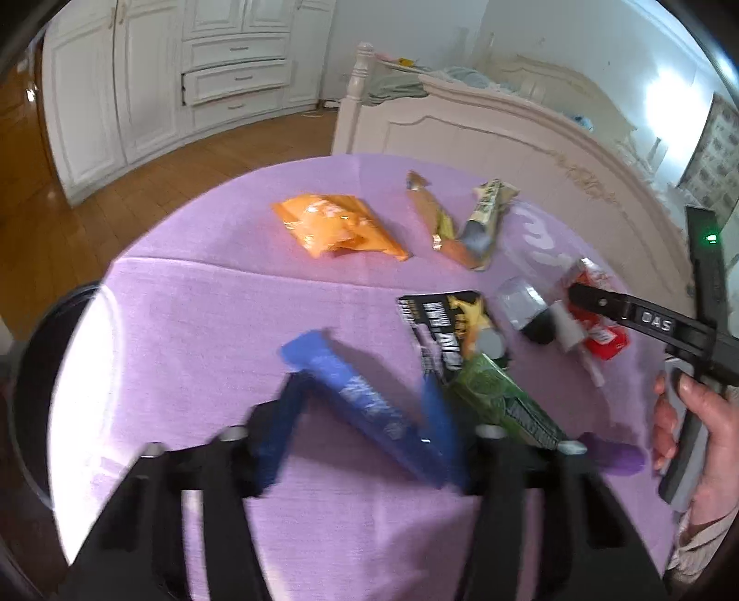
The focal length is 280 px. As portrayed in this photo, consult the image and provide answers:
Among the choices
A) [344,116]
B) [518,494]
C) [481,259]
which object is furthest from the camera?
[344,116]

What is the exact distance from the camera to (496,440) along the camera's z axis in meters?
0.071

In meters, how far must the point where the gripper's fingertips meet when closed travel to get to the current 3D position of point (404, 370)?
0.024

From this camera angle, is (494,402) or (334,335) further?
(334,335)

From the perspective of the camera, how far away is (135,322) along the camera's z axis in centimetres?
11.8

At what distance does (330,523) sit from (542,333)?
17.1 centimetres

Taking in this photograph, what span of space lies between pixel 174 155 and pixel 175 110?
306 mm

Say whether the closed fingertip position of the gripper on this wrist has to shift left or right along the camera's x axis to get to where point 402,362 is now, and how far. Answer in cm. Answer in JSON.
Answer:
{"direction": "right", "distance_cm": 2.0}

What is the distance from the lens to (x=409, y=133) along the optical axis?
0.946 m

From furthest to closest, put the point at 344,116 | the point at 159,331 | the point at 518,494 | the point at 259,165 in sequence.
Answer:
the point at 259,165
the point at 344,116
the point at 159,331
the point at 518,494

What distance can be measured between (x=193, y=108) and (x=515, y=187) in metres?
1.872

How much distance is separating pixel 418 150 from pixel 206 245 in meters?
1.049

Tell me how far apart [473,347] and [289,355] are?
102 millimetres

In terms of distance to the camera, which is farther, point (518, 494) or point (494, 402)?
point (494, 402)

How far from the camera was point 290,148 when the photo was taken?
148.9 centimetres

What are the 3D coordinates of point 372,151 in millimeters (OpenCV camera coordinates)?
(42, -667, 1083)

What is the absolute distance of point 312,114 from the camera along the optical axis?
202.1 centimetres

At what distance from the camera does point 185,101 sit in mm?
1138

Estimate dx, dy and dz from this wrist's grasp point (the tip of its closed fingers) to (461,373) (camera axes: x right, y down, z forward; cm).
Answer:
(5.0, -0.2, 0.6)

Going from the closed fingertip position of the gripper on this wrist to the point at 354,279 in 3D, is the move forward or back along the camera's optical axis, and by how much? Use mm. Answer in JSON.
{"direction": "forward", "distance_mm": 41}

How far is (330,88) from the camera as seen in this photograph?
2.044m

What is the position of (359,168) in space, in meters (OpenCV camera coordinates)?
(-0.003, -0.135, 0.252)

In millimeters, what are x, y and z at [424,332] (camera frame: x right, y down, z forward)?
(34, 13, 157)

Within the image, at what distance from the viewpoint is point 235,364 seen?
0.122 meters

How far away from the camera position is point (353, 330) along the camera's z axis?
0.149 meters

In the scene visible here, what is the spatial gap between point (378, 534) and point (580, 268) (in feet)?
0.847

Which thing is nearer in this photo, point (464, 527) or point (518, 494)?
point (518, 494)
